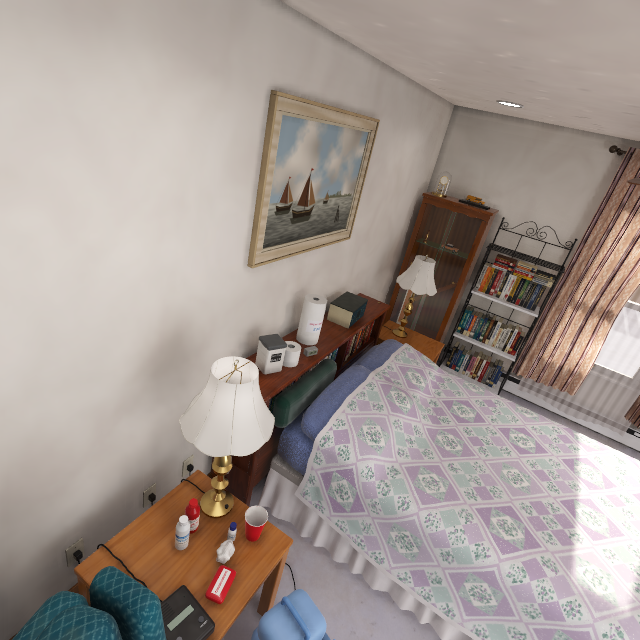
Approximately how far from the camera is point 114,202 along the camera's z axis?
1181 millimetres

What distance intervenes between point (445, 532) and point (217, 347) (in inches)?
52.99

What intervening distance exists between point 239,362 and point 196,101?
889mm

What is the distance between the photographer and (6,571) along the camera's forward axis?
138.9 cm

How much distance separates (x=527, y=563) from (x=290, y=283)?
1.741 meters

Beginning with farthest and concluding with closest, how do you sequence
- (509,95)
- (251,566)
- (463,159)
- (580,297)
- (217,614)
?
(463,159) → (580,297) → (509,95) → (251,566) → (217,614)

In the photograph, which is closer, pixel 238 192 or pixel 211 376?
pixel 211 376

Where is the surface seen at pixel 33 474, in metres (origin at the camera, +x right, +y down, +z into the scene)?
(-0.950, 0.512, 1.323)

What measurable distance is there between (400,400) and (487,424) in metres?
0.626

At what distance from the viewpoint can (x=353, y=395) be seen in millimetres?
2236

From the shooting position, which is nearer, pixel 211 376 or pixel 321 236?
pixel 211 376

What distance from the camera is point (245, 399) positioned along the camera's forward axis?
1371 mm

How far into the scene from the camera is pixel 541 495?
205.9 centimetres

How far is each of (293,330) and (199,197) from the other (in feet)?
4.174

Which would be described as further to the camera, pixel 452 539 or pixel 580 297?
pixel 580 297

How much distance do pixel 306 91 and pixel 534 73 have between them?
3.041ft

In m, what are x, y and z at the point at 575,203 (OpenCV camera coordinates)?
(2.129, -0.971, 3.323)

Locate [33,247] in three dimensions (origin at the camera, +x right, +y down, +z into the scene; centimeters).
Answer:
(-74.7, -18.9, 104.0)

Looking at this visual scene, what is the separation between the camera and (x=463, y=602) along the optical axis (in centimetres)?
180.4

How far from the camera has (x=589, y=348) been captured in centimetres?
350.7

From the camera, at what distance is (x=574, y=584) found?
1652 mm

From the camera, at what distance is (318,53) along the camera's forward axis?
1.697m

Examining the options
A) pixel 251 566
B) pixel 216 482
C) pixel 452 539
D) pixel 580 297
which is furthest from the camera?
pixel 580 297
